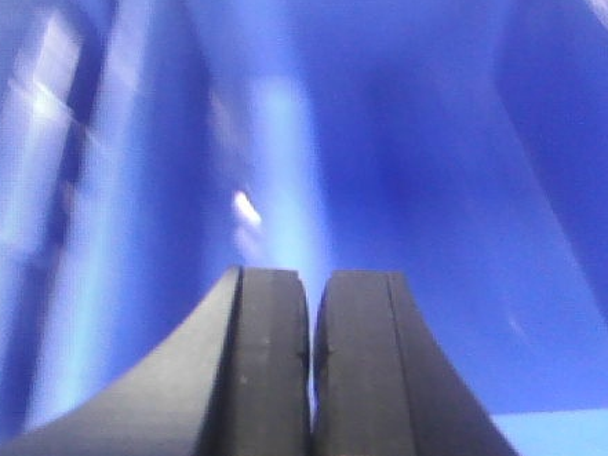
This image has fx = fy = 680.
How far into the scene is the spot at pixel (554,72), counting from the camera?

560 mm

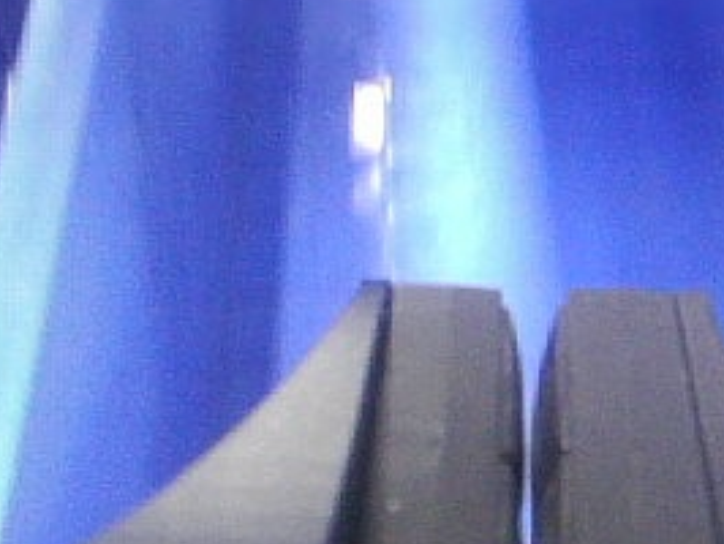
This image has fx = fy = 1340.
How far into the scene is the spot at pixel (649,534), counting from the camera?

87 mm

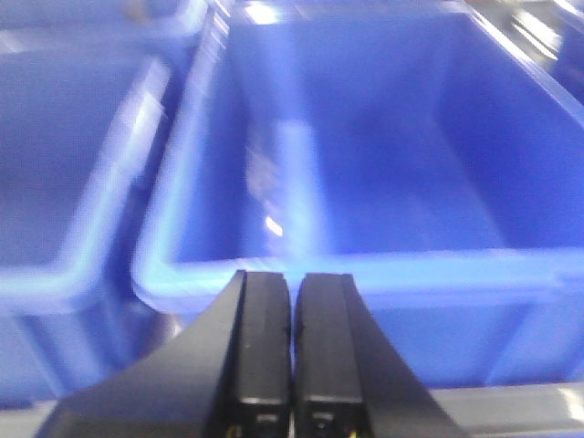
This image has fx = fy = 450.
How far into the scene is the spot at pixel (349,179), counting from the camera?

595 mm

